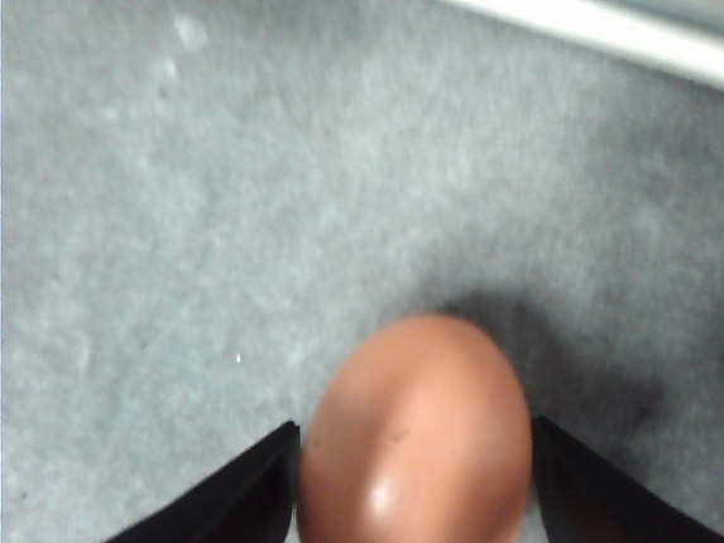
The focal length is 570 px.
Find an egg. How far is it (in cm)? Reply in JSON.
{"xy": [413, 472], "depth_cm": 9.1}
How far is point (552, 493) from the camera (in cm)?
10.6
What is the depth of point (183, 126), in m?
0.148
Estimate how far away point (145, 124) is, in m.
0.151
